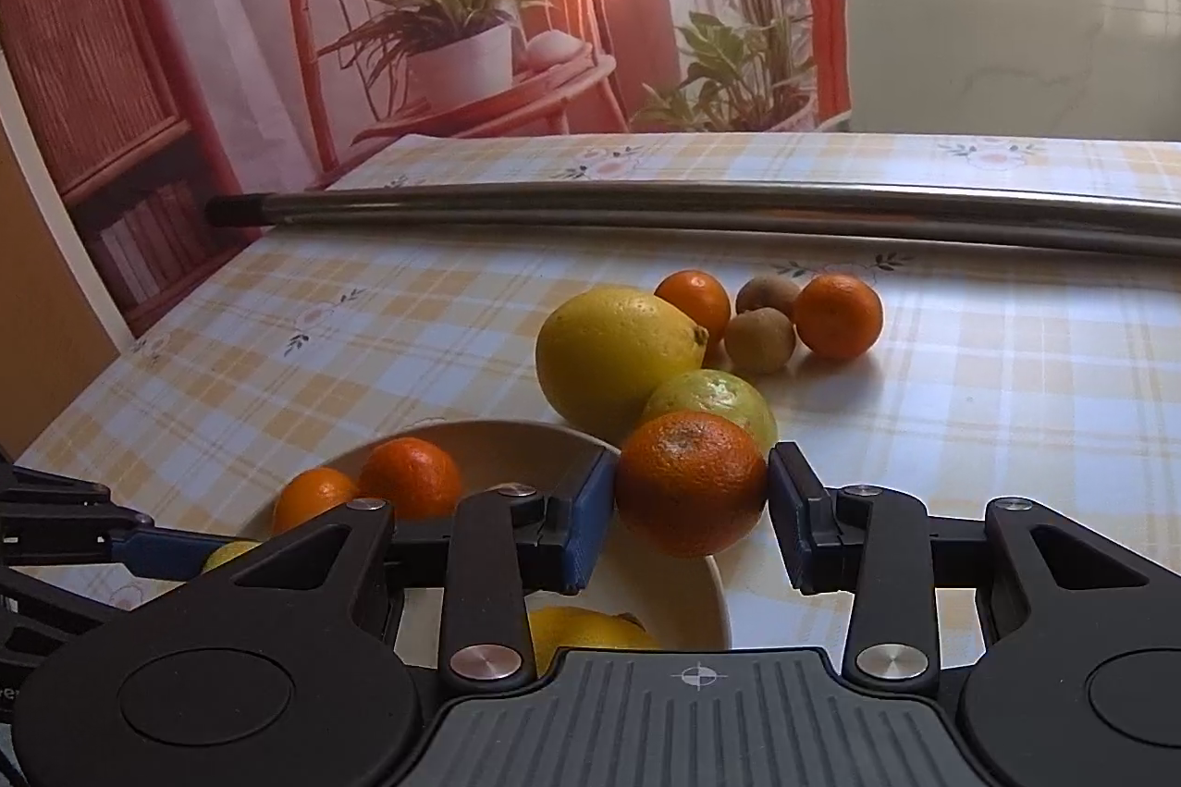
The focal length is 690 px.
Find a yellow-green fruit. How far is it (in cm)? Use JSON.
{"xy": [611, 342], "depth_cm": 24.2}
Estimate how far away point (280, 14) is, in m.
0.629
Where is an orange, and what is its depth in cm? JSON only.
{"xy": [694, 475], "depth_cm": 12.4}
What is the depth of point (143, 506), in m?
0.270
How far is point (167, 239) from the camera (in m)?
0.620
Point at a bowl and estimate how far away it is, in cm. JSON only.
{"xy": [673, 596], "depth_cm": 18.7}
